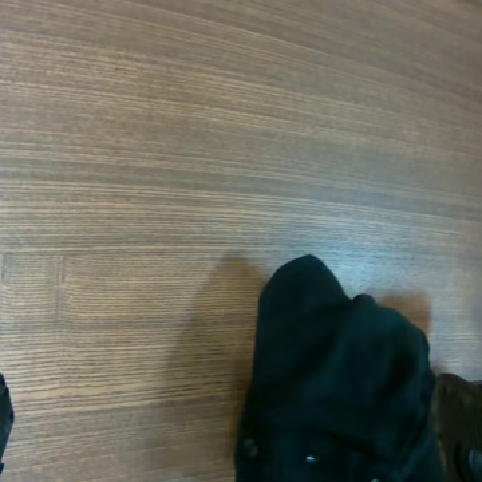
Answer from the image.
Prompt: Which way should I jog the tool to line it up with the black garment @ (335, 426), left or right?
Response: Right.

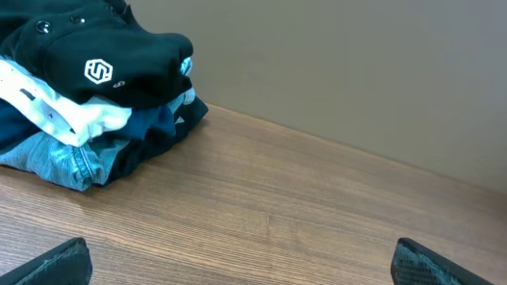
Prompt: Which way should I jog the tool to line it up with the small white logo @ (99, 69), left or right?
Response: Left.

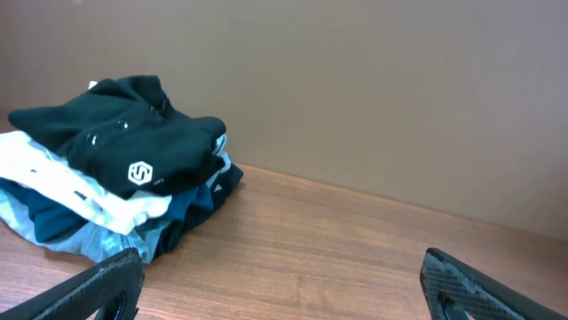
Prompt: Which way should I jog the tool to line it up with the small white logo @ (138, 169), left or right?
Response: Left.

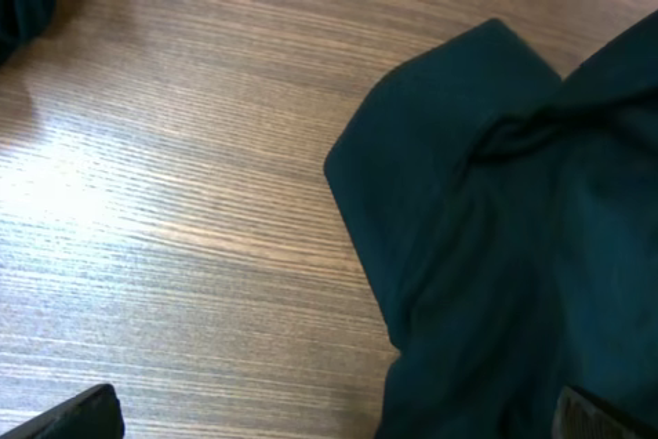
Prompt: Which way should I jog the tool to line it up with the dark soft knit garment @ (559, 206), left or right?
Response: Right.

